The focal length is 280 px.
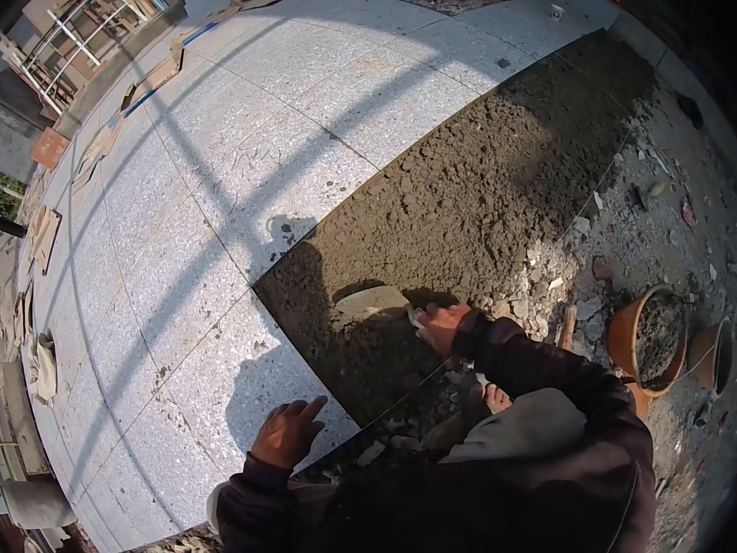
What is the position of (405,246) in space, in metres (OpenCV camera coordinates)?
(0.078, -0.063, 0.592)

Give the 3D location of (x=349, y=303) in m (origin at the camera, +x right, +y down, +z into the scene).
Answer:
(-0.037, 0.053, 0.548)

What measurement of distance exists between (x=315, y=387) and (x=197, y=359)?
1.079 ft

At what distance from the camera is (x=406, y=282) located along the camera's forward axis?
0.574 m

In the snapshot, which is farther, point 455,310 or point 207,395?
point 207,395

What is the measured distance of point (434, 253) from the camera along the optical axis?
0.587m

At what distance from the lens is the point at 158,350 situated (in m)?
0.629

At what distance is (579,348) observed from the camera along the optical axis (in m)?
0.505

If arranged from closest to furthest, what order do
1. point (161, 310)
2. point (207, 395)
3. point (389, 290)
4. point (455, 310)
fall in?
point (455, 310) → point (389, 290) → point (207, 395) → point (161, 310)

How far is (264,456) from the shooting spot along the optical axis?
0.276 metres

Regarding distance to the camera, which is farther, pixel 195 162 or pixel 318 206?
pixel 195 162

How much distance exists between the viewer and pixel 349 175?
63.6 centimetres

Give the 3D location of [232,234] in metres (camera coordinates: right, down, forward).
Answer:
(-0.340, -0.110, 0.656)

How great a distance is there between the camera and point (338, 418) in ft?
1.726

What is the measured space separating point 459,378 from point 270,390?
405 millimetres

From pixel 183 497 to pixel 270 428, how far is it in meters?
0.673

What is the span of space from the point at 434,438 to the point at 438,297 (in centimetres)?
29.7

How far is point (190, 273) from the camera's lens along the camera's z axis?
0.654 metres

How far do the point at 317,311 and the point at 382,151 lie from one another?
406 mm

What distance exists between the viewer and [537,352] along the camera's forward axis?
32.2cm

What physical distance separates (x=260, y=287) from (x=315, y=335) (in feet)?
0.580

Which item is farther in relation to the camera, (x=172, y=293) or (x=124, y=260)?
(x=124, y=260)

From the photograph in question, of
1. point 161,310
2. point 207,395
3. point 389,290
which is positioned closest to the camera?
point 389,290
